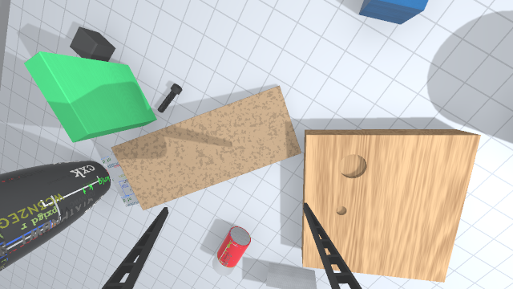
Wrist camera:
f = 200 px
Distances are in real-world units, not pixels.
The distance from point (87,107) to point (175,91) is 88 mm.
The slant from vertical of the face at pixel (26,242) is 1°.
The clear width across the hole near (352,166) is 27 mm.
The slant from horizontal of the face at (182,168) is 13°.
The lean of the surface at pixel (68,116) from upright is 90°.
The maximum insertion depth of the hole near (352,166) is 6 mm.
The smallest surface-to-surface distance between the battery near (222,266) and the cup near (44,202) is 186 mm.
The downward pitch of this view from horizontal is 72°.
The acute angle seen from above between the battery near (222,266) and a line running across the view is 63°.
